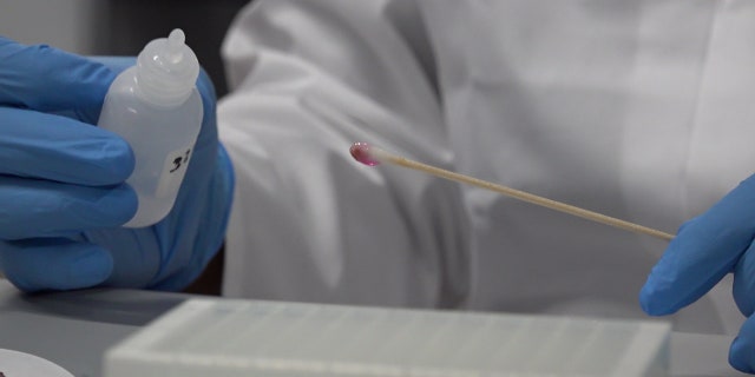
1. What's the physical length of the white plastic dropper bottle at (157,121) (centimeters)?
6.7 cm, roughly.
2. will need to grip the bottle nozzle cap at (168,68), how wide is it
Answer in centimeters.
I'd put it at 2.1 cm.
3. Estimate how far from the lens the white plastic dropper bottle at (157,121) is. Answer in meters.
It's roughly 0.576 m from the lens.
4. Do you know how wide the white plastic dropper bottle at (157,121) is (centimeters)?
Maybe 3.6 cm.
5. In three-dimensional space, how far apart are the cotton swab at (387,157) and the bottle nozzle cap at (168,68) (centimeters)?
About 9.1 cm, straight-line.
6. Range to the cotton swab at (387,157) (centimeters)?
Somewhere near 51.6 cm.
